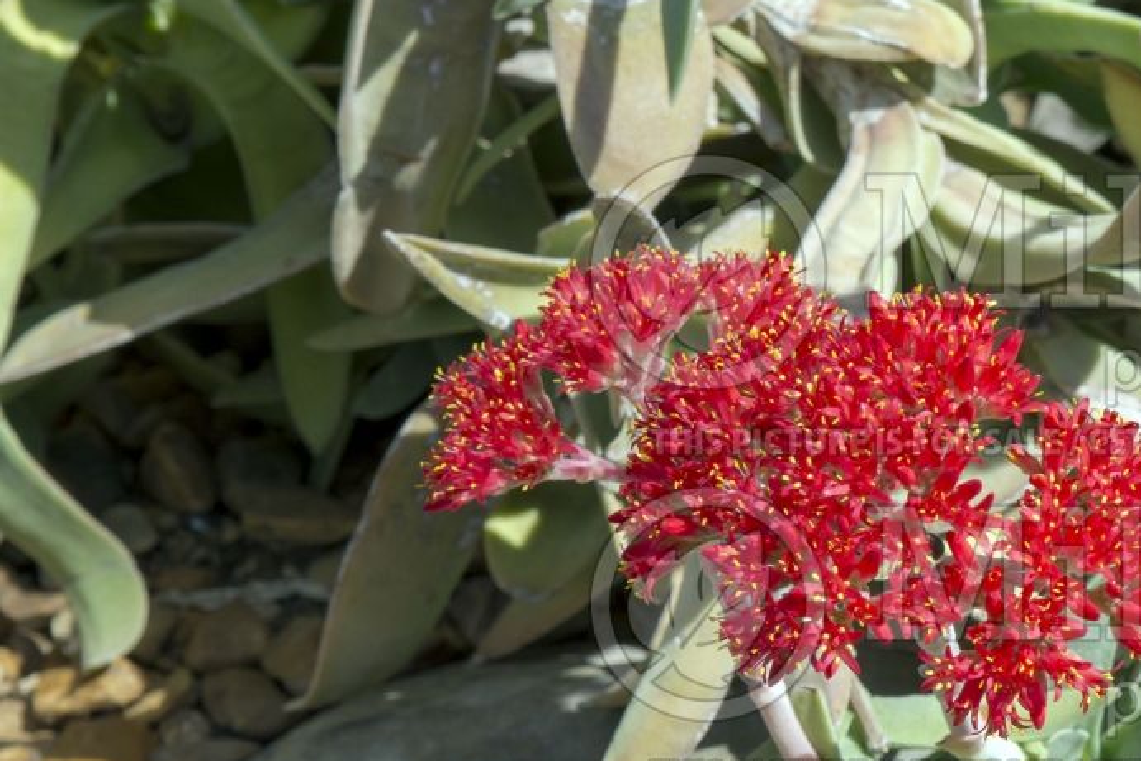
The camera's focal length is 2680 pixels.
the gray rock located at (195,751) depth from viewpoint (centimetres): 71.5
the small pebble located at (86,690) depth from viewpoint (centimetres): 72.4
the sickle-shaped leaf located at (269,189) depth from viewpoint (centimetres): 69.5
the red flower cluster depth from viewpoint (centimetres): 48.8
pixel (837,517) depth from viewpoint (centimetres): 48.8
